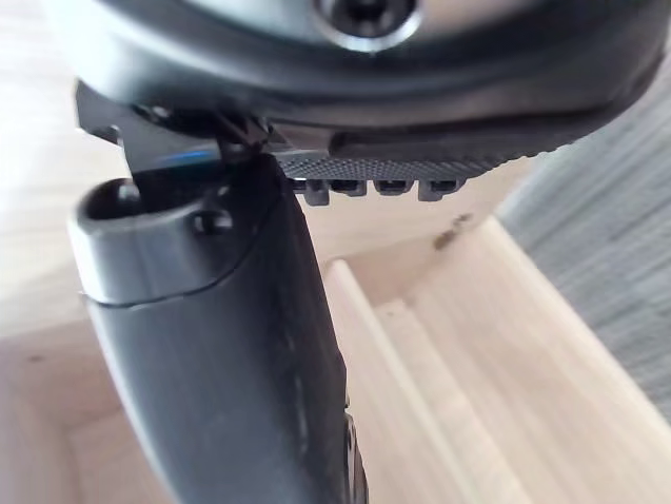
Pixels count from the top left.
(1) Is the spot at pixel (257, 262) at less than 100 millimetres from the camera?
Solution: Yes.
(2) Is the distance from the camera to the spot at pixel (535, 366) smaller than the distance from the camera to the spot at pixel (451, 55)?
Solution: No.
(3) How far is the spot at pixel (291, 98) away from the spot at pixel (551, 468)? [millimeters]
Solution: 619 millimetres.
(4) Say the depth of the spot at pixel (201, 244). [millimeters]
Solution: 53 millimetres.
